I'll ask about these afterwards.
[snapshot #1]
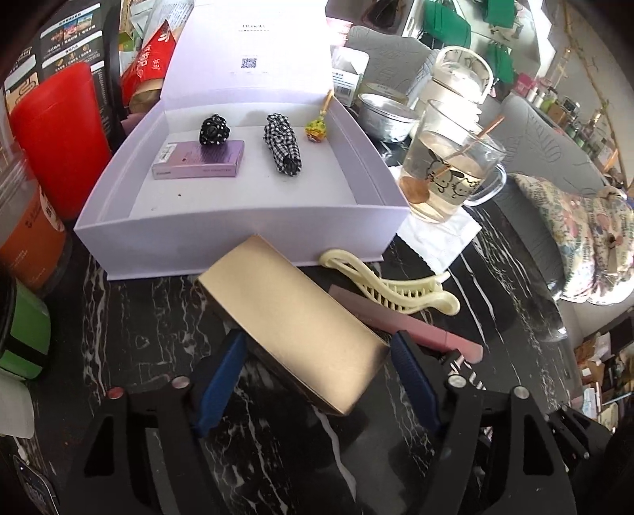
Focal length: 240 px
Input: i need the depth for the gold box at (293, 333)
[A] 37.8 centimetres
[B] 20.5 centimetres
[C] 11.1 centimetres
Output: C
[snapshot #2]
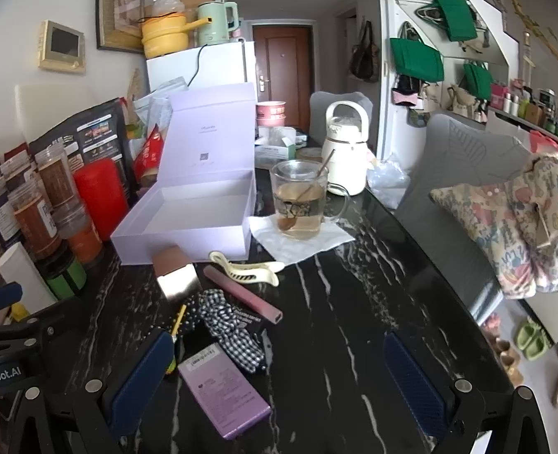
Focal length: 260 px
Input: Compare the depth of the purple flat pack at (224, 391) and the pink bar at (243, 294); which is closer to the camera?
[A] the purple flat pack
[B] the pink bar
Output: A
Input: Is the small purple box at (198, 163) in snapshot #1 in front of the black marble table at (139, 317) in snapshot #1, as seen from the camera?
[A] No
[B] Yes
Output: A
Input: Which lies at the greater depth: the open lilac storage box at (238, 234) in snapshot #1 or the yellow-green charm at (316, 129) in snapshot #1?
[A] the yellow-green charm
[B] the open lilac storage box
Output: A
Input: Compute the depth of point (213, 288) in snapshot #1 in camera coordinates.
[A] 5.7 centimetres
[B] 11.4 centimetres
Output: B
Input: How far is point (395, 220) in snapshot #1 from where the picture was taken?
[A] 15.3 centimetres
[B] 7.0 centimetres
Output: A
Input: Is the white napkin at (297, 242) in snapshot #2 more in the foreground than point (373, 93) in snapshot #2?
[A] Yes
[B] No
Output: A
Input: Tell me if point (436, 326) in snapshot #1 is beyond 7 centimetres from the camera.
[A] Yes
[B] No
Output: A
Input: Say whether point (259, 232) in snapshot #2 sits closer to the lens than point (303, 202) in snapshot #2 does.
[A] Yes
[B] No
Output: B
